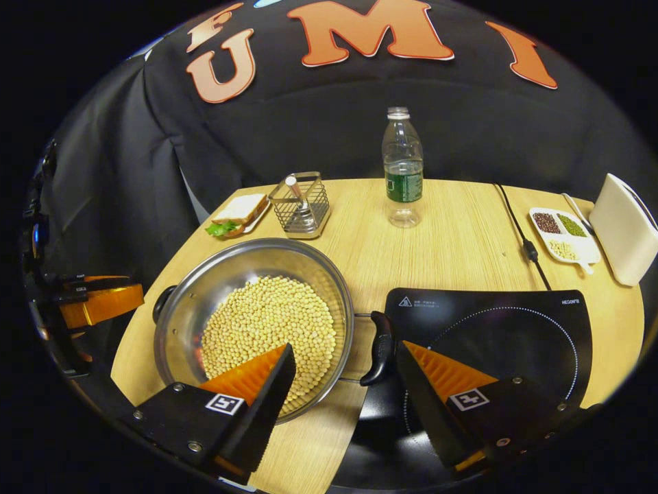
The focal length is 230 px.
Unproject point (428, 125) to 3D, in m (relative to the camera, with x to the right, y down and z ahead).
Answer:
(0.232, -0.337, 0.433)

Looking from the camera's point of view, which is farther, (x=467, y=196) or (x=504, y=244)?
(x=467, y=196)

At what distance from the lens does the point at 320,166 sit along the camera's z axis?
643 mm

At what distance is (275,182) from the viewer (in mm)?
725

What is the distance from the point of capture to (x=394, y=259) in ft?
1.081

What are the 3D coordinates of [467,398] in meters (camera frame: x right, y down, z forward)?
(0.051, 0.062, 0.053)

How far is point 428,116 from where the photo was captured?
0.414 meters

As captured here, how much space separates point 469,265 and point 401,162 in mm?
194

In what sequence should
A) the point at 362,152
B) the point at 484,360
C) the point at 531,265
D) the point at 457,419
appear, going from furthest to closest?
the point at 362,152, the point at 531,265, the point at 484,360, the point at 457,419

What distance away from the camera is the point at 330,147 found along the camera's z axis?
1.920 ft

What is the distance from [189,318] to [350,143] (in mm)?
584

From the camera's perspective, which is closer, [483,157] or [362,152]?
[483,157]

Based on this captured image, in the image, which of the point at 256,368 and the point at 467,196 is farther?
the point at 467,196

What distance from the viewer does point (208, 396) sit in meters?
0.060

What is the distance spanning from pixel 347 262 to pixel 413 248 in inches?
4.22

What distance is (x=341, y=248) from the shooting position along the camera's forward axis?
0.382m

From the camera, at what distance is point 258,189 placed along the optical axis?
703 millimetres

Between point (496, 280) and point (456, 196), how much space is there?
0.805 feet

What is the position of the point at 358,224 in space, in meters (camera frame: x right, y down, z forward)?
(0.054, -0.048, 0.420)

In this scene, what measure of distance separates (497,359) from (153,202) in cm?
102.8

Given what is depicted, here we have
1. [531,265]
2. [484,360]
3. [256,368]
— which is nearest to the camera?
[256,368]

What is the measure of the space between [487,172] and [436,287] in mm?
431

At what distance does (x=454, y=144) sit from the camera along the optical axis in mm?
442
